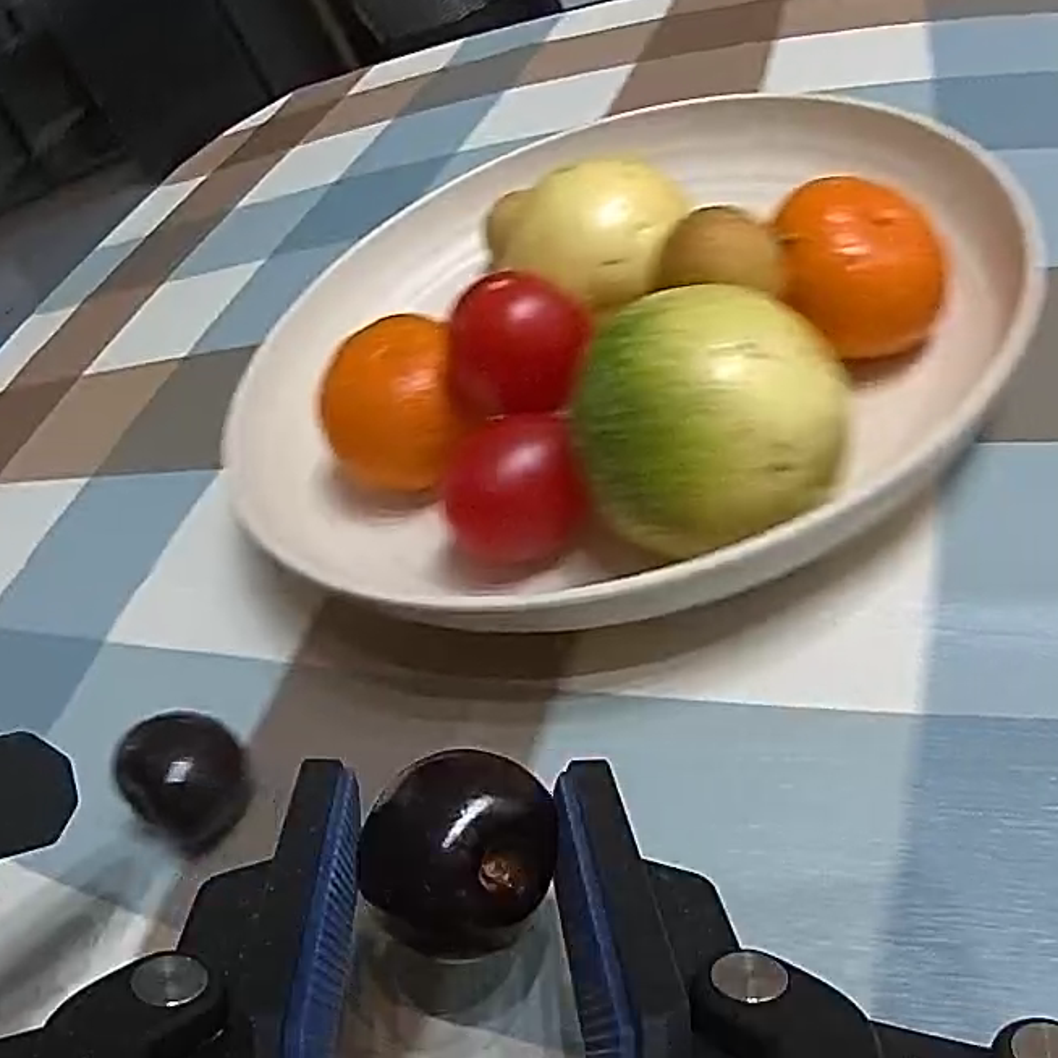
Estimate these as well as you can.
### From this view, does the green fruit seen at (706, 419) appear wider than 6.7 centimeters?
Nope

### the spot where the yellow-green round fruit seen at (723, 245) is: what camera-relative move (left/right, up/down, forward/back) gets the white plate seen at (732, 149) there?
Left 3.0 centimeters, down 6.0 centimeters, back 8.9 centimeters

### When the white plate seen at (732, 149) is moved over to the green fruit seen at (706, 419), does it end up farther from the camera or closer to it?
Closer

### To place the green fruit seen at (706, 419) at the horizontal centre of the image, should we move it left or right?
Left

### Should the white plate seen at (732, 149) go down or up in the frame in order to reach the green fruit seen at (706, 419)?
Down

